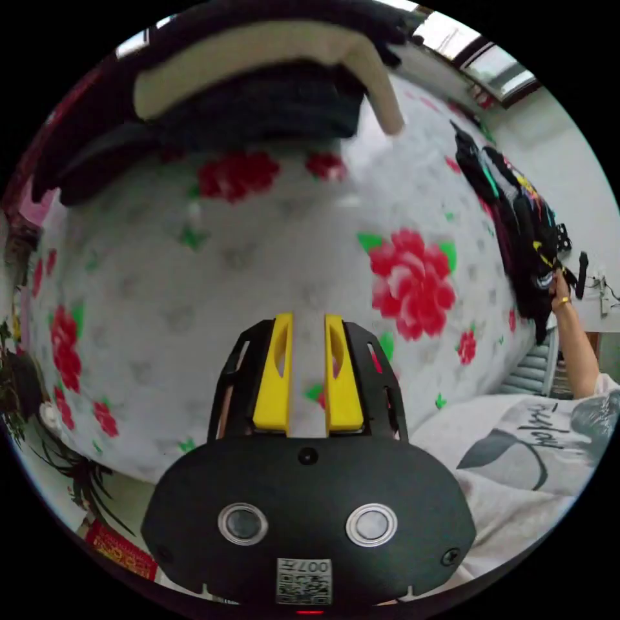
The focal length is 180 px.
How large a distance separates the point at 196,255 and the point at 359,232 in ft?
0.92

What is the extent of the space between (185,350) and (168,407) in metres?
0.11

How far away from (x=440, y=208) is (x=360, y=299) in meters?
0.36

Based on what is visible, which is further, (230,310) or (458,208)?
(458,208)

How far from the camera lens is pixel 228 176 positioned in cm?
26.2

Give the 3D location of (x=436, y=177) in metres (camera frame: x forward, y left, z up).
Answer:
(0.357, -0.357, 0.396)

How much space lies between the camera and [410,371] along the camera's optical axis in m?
0.30

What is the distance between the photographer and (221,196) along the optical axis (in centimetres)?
25.9

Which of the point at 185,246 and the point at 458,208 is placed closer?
the point at 185,246

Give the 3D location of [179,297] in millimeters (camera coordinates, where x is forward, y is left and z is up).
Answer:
(240, 211, 28)

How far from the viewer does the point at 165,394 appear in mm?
227

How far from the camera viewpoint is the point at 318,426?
0.27m

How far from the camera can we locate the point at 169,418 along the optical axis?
0.738 feet

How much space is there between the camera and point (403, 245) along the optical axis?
312 millimetres

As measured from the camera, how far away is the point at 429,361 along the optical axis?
31.1 centimetres

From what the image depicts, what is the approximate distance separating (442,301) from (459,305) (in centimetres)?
6.3

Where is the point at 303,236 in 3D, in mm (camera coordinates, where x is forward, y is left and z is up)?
(280, 14, 128)

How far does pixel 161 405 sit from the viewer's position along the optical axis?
22.4 cm

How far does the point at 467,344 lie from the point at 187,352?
575mm

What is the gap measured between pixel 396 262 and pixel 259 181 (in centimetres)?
29.3
